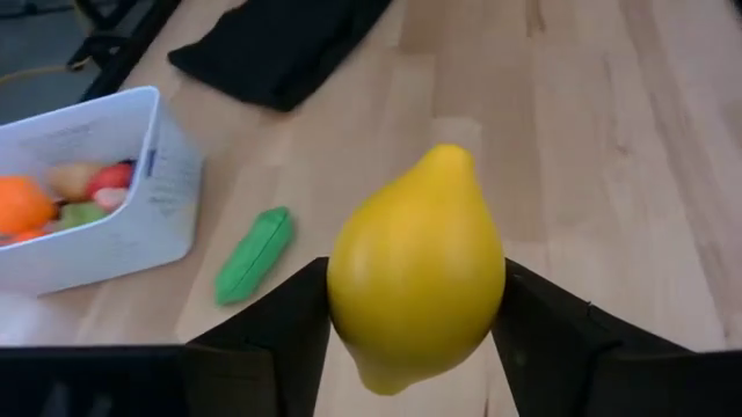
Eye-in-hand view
If a ripple spread out evenly in all directions from the camera, which object would it pass first, the red fruit located at column 111, row 177 or the yellow toy lemon? the yellow toy lemon
If I want to set a napkin beside the yellow toy lemon on the side away from the red fruit located at column 111, row 177, which side of the yellow toy lemon is that in the image, left or right? right
Suppose a pointer is wrongly resting on the red fruit located at column 111, row 177 instead of the yellow toy lemon. To fix it, should it slide left or right in the picture? right
Pulled directly away from the camera, would the red fruit located at column 111, row 177 lead the way ahead of the yellow toy lemon? yes
Suppose the image is mirrored top-to-bottom; is the red fruit located at column 111, row 177 then positioned lower in it than the yellow toy lemon? yes
If your eyes travel up the frame, which of the yellow toy lemon or the red fruit located at column 111, row 177 is the final one they meet? the red fruit
